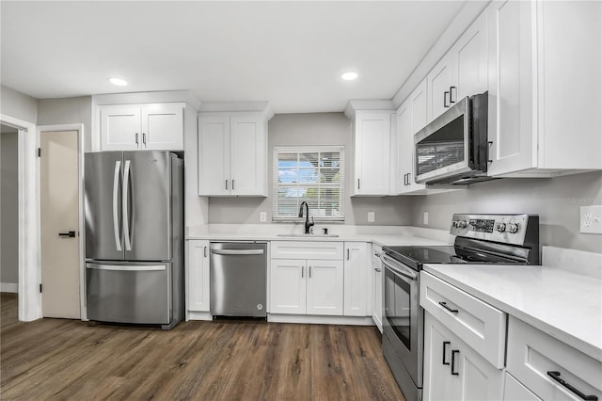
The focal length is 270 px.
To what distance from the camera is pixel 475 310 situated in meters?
1.03

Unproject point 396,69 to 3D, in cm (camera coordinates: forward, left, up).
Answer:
(238, -84, 116)

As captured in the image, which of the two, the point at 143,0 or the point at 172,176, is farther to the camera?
the point at 172,176

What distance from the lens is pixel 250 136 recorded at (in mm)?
3209

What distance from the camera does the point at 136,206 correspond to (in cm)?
275

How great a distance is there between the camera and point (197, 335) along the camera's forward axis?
264cm

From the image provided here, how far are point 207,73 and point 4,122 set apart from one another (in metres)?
2.23

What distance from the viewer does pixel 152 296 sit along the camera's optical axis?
2758mm

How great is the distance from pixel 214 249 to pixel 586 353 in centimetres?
282

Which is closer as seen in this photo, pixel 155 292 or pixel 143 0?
pixel 143 0

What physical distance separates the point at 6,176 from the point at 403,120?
5.75 metres

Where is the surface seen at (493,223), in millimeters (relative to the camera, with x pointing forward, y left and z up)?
(1719, -1229, -147)

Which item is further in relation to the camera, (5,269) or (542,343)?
(5,269)

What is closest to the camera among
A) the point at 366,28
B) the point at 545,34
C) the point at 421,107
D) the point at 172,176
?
the point at 545,34

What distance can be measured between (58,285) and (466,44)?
14.6 feet

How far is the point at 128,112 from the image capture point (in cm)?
298

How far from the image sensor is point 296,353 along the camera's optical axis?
230cm

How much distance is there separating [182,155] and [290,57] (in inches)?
67.0

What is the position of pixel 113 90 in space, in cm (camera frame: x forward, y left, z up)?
(287, 200, 117)

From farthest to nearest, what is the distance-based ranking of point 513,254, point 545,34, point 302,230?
point 302,230, point 513,254, point 545,34

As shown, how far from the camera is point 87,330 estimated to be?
2754 millimetres

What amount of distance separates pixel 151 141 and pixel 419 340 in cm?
310

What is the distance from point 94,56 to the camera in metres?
2.21
